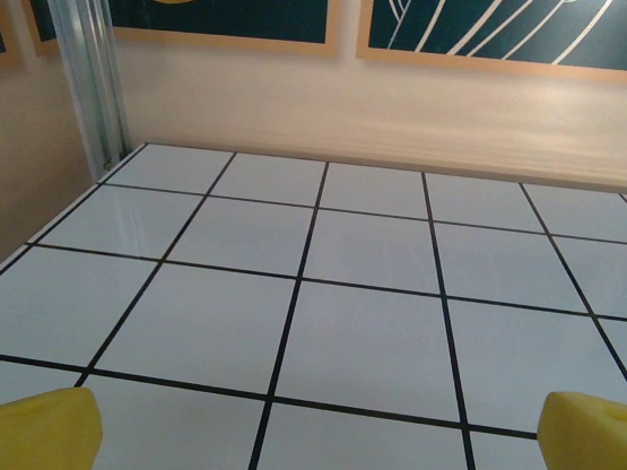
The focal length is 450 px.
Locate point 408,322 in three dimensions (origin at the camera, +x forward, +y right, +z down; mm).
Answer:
(280, 60, 55)

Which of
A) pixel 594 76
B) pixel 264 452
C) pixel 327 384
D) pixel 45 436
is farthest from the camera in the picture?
pixel 594 76

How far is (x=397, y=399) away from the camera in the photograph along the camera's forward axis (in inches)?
9.09

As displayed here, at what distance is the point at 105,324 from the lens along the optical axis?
10.39 inches

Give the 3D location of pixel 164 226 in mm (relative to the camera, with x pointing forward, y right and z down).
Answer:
(357, -119, -7)

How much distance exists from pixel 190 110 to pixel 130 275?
0.783 feet

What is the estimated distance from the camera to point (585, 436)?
7.8cm

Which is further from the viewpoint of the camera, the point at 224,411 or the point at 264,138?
the point at 264,138

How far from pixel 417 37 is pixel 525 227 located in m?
0.201

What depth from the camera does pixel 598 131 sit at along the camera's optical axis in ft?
1.441

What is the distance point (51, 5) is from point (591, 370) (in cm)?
51.5

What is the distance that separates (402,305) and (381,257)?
0.054 metres

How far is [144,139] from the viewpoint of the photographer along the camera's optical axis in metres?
0.503

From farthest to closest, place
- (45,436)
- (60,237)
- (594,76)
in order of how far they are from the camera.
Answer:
(594,76)
(60,237)
(45,436)

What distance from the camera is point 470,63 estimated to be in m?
0.426

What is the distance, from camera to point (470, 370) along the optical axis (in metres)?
0.250

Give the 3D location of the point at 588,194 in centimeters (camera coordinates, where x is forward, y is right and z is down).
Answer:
(44.5, 27.4, -4.0)

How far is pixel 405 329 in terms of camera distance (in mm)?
275

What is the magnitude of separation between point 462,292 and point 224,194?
222 millimetres

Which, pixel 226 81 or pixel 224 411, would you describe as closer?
pixel 224 411

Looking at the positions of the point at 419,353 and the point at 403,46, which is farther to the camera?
the point at 403,46

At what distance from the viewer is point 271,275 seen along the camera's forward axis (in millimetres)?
313

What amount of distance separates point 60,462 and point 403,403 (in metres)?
0.182
